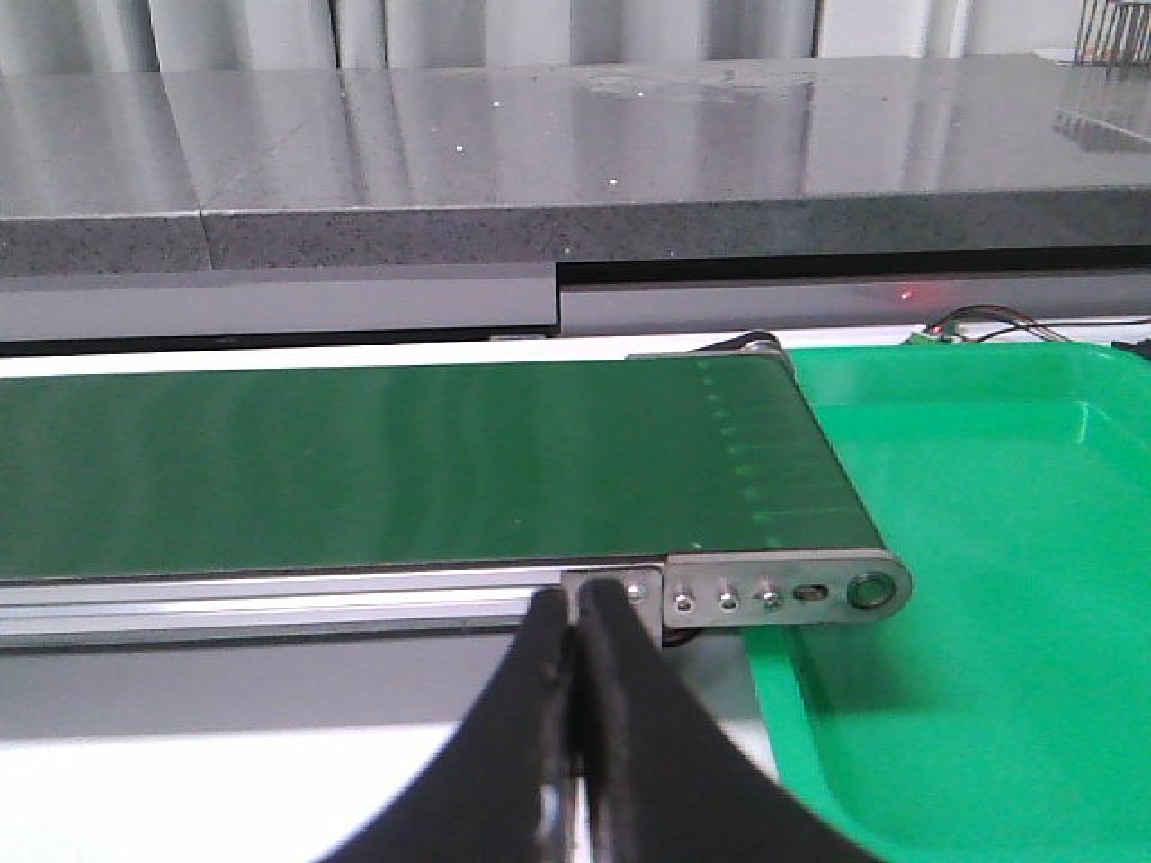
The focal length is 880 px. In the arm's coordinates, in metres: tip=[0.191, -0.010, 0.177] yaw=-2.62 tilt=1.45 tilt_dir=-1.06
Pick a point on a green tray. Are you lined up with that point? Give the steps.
Green tray: at (981, 576)
Going straight down, the gripper lands: below the picture
Offset right in the picture ≈ 0.170 m
Offset up in the picture ≈ 0.214 m
Picture right, in the arm's axes = (cos(yaw), sin(yaw)) = (cos(-2.62), sin(-2.62)) = (-0.867, -0.498)
Picture up, in the arm's axes = (-sin(yaw), cos(yaw)) = (0.498, -0.867)
Move = offset right * picture right + offset up * picture up = 0.170 * (-0.867, -0.498) + 0.214 * (0.498, -0.867) = (-0.041, -0.270) m
Goal = tip + move = (0.191, -0.010) + (-0.041, -0.270) = (0.150, -0.280) m
Length of the move = sqrt((-0.041)^2 + (-0.270)^2) = 0.273 m
Lined up (within 0.02 m)? 0.273 >= 0.02, so no
